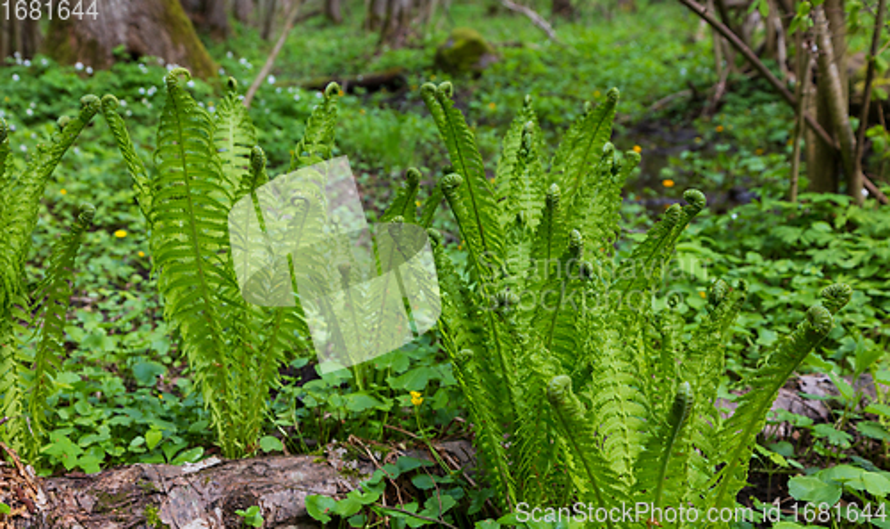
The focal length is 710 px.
What's the range from the camera to the fern plant seen at x=590, y=330? Measure in feet. Don't use digits. Four feet
What's the range from the camera to the fern frond seen at x=194, y=239? Measure in feet. Don't use digits. Four feet
What's the range from the camera to the point at x=545, y=236? Measure in feet. Don't use digits. Four feet
What's the range from the camera to the point at x=527, y=455? Measure in feet. Don't use digits. Four feet
What's the range from the camera to the point at x=219, y=383? Measure in feet. Don't use digits. Four feet
What's the range from the camera to the point at x=4, y=424? Measure in feet. Don't use digits. Four feet
